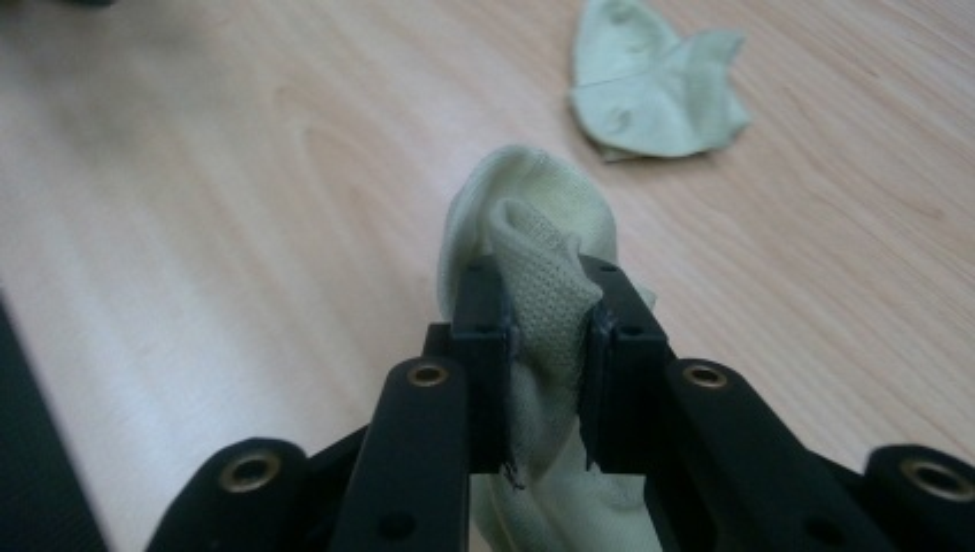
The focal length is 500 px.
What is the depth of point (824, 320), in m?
0.209
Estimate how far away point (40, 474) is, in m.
0.154
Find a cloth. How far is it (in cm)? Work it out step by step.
Location: (658, 109)
Edges: (576, 80), (727, 80)
Size in pixels = 727 - 576 = 151 px
Real size ≈ 7.1 cm
Distance from the camera = focal length · real size / size in pixels = 500 · 7.1 / 151 = 23.5 cm
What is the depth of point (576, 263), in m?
0.095
